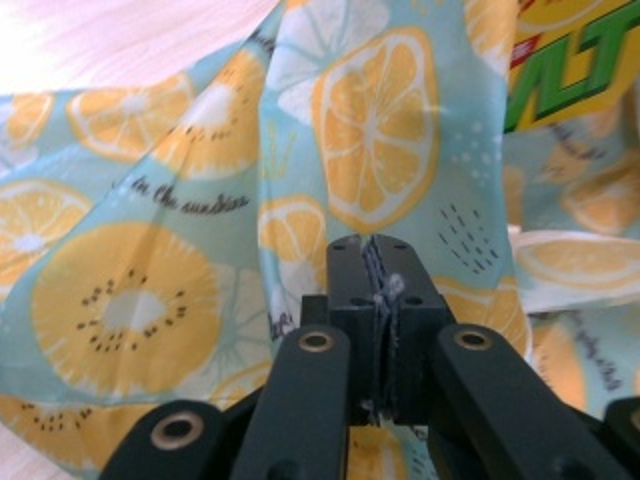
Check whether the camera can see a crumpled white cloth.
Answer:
nope
Q: distance between the box at column 589, row 51 and point column 449, row 217, in meters? Number only.
Answer:
0.074
